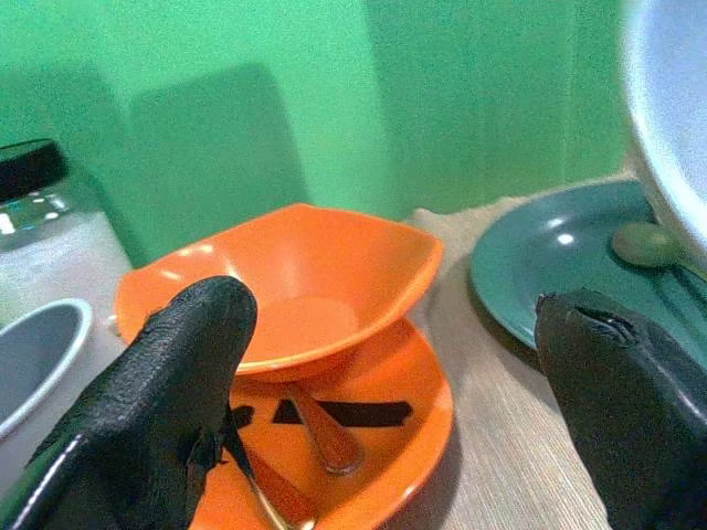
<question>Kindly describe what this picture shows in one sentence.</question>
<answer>The picture shows two black gripper fingers in front of a table setting with an orange bowl resting on an orange plate, a dark green plate holding a spoon, and a jar with a black lid, all before a green backdrop.</answer>
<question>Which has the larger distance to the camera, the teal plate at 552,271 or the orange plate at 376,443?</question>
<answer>The teal plate</answer>
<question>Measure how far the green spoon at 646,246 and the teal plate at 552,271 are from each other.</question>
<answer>0.056 meters</answer>
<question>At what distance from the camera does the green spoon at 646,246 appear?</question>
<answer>0.274 meters</answer>
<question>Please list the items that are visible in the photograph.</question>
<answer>Bowl, plates, utensils, lidded jar, cup-like container, pale rounded object, gripper fingers</answer>
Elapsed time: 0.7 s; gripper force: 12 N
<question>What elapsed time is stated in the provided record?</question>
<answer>0.7 s</answer>
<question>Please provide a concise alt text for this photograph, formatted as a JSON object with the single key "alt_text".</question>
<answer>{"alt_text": "Black gripper fingers in front of orange and dark green dishes on a beige surface, with a green background."}</answer>
